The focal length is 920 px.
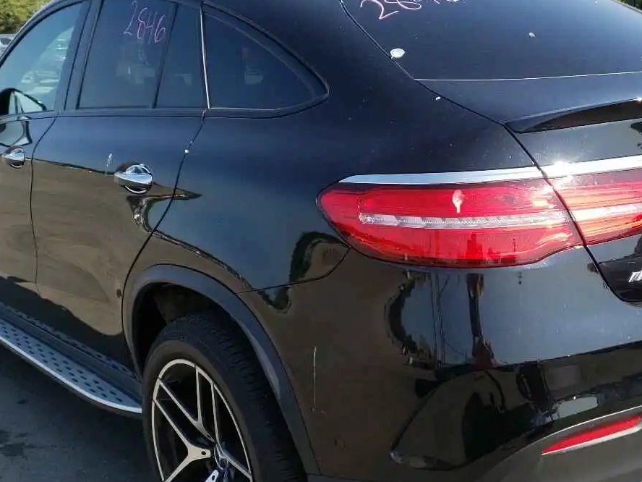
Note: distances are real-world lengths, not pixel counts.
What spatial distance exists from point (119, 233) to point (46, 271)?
79 centimetres

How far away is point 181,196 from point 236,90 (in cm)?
35

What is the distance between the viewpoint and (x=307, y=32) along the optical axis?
2585 mm

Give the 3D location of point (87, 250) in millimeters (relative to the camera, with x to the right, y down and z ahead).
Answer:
(-813, 35, 3276)

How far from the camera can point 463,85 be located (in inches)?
90.3

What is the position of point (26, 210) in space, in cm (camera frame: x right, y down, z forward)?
(-117, -12, 377)

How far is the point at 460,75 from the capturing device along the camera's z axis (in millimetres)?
2363

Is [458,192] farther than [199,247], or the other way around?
[199,247]

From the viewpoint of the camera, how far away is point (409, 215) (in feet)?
6.65

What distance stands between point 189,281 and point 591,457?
1210 millimetres

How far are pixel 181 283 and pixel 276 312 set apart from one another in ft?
1.51

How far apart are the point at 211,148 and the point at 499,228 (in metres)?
1.01

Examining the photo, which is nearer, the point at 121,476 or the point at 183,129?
the point at 183,129

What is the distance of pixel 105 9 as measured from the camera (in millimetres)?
3577

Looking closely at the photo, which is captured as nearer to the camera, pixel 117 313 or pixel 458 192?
pixel 458 192

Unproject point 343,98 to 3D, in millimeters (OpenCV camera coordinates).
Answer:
(59, -361, 2349)

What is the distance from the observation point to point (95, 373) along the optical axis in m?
3.47

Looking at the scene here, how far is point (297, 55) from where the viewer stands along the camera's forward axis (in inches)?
101

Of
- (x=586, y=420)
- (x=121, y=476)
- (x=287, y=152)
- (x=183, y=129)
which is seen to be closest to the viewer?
(x=586, y=420)

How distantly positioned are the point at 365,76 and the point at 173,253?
0.78 m

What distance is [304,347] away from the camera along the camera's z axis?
7.34 ft

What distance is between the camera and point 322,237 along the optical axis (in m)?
2.19

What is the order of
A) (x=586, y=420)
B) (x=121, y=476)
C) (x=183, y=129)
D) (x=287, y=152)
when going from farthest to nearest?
(x=121, y=476) > (x=183, y=129) > (x=287, y=152) > (x=586, y=420)
